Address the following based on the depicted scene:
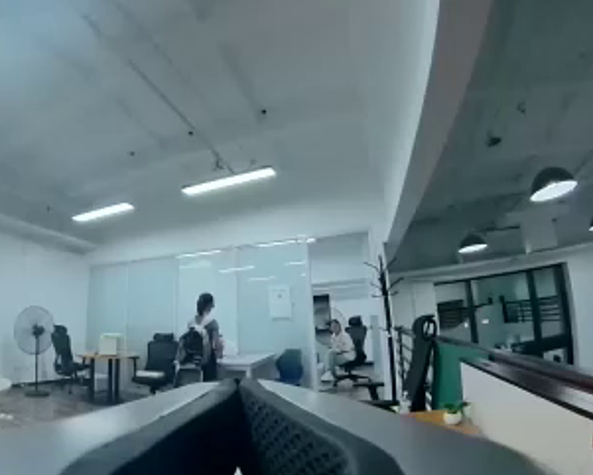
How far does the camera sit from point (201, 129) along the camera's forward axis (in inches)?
155.77

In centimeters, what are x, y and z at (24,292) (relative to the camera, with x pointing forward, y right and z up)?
(410.7, -500.8, -105.5)

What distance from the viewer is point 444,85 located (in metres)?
1.320

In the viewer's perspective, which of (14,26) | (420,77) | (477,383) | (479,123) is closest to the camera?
(477,383)

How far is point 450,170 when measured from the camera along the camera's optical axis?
4.973m

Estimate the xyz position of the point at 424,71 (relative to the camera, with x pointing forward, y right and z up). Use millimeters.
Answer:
(1305, 631, 778)

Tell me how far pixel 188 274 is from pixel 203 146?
2.168 meters

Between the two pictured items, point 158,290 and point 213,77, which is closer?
point 213,77

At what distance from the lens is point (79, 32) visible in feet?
6.968

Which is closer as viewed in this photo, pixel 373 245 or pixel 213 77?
pixel 213 77

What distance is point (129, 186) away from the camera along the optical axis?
504.3 centimetres

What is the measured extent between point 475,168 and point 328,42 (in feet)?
11.418

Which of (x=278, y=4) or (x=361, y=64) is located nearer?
(x=278, y=4)

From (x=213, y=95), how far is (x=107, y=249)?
414.2 centimetres

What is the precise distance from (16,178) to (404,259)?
8.253 m

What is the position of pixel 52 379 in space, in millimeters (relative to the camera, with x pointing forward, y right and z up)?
(4311, -4693, -2864)

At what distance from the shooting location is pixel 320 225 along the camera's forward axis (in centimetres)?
457.5

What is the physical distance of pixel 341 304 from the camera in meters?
7.080

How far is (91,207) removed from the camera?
5147 millimetres

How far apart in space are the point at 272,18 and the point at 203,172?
2942mm

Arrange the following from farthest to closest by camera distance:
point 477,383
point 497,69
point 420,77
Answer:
point 497,69 → point 420,77 → point 477,383

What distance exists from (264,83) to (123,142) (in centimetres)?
234.2

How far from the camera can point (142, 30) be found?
2298 millimetres
